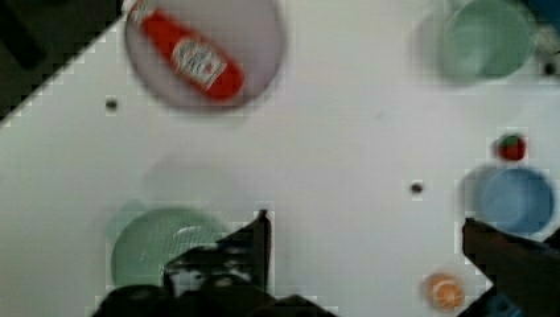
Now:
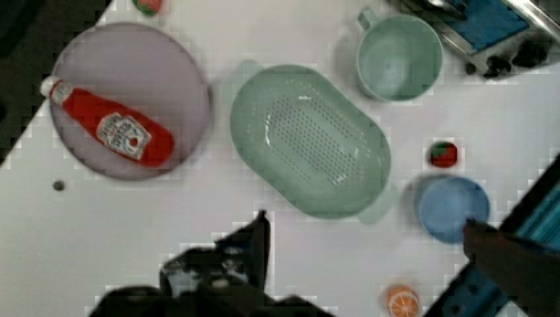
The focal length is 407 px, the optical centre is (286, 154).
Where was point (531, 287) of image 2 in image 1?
on the gripper
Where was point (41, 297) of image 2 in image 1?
out of view
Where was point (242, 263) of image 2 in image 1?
on the gripper
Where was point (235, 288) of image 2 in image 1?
on the gripper
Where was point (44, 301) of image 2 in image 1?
out of view
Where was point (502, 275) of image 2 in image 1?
on the gripper
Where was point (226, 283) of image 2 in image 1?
on the gripper
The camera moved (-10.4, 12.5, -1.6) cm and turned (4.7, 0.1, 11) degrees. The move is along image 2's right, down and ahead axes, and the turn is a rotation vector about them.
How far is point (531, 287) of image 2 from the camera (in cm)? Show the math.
In image 1: it moves with the camera, so can't triangulate
Depth by eye ≈ 12.7 cm
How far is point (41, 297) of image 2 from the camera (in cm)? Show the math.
In image 1: out of view, so can't triangulate
Depth by eye ≈ 62.9 cm
